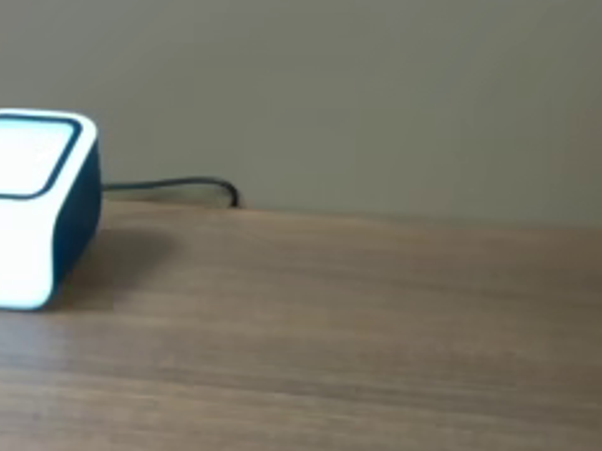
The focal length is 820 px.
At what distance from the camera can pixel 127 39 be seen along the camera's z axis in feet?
2.002

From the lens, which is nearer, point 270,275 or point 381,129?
point 270,275

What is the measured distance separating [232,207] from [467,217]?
185mm

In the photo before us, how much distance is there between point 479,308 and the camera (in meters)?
0.515

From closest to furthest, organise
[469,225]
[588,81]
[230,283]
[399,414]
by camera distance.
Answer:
[399,414], [230,283], [588,81], [469,225]

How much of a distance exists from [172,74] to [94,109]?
0.070 m

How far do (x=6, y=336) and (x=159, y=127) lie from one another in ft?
0.723

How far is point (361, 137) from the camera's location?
0.621 m

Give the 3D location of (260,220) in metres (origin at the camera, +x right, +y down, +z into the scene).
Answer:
(-0.030, -0.004, 0.631)

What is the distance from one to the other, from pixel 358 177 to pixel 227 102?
0.378ft

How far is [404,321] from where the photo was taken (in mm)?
500

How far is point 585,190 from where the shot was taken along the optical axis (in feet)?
2.027

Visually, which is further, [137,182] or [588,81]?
[137,182]

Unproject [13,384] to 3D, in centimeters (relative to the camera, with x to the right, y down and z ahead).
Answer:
(-15.0, 8.3, 43.6)

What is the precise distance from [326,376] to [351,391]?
2.0cm

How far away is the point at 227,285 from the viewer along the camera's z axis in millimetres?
538

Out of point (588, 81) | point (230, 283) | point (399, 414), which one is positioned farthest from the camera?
point (588, 81)

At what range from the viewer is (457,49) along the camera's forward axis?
1.918ft

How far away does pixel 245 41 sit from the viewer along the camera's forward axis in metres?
0.601

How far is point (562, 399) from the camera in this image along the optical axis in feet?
1.408

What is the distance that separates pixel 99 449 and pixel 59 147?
22.0 cm

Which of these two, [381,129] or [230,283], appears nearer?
[230,283]

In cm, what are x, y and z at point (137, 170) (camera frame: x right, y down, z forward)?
(-12.8, -4.4, 65.5)
